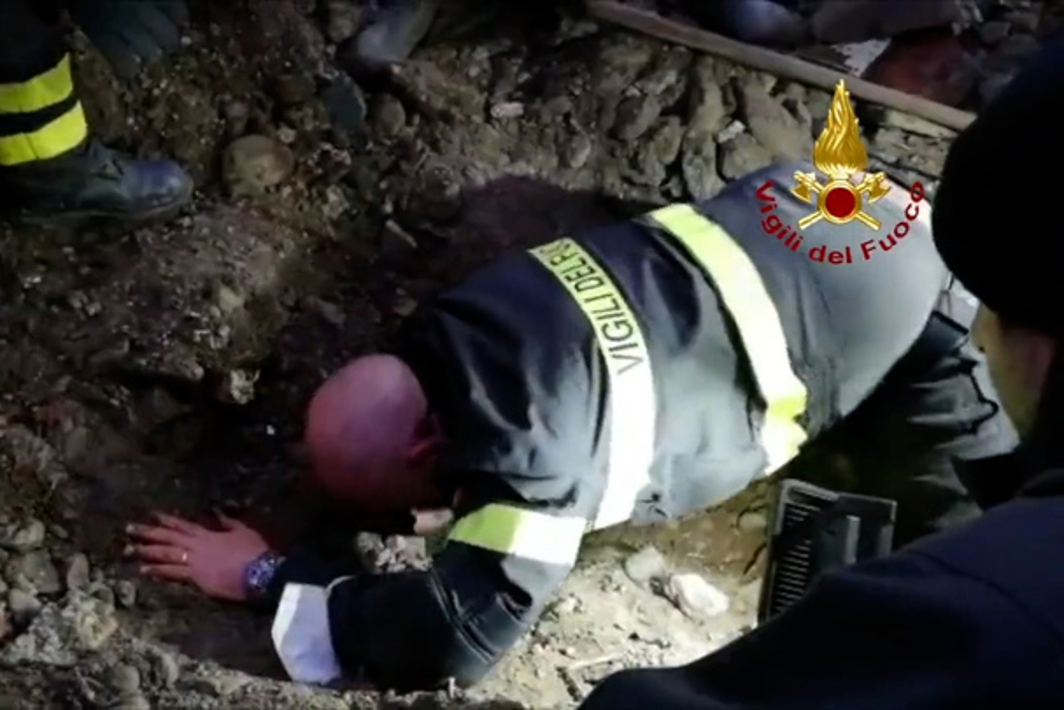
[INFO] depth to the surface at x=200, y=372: 3.07m
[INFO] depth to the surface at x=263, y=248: 3.27m
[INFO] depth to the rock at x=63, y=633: 2.75m
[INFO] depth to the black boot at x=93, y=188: 3.23m
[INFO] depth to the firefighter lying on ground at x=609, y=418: 2.68m
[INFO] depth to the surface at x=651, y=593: 2.97m
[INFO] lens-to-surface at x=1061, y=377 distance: 1.99m
